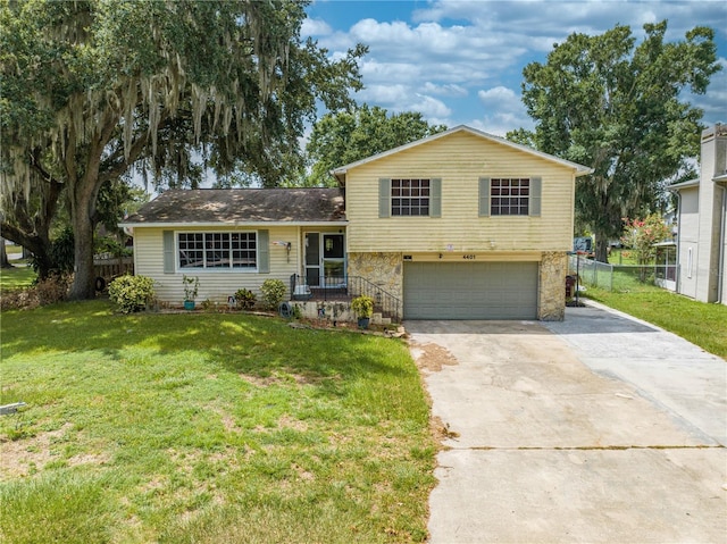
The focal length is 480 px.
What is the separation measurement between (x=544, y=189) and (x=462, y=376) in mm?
7528

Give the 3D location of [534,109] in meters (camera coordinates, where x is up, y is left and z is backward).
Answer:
(9.84, -10.36, -29.19)

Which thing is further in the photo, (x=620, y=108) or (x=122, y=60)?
(x=620, y=108)

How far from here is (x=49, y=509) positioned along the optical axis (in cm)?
452

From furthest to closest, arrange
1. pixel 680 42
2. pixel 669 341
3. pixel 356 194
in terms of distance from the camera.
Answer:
pixel 680 42, pixel 356 194, pixel 669 341

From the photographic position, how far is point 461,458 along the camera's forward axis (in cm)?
602

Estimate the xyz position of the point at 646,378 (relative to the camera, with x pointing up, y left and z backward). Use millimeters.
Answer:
(-2061, -5471, -9297)

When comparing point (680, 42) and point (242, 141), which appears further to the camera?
point (680, 42)

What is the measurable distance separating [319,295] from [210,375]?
20.8ft

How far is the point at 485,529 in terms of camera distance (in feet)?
15.0

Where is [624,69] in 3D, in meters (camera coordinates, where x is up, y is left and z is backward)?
(11.48, -14.80, -27.34)

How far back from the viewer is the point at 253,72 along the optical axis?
14688mm

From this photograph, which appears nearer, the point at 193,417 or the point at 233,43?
the point at 193,417

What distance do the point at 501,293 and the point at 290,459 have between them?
10980 millimetres

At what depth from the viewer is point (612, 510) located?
4895 millimetres

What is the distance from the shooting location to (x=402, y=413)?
7.15m

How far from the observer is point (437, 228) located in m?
14.5

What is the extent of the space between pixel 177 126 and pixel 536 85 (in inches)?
844

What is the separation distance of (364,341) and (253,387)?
4001mm

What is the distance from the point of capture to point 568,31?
27.8 meters

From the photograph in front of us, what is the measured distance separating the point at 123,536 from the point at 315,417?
9.94 feet

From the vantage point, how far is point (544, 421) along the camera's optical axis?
282 inches

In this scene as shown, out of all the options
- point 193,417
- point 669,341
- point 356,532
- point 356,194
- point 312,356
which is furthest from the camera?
point 356,194
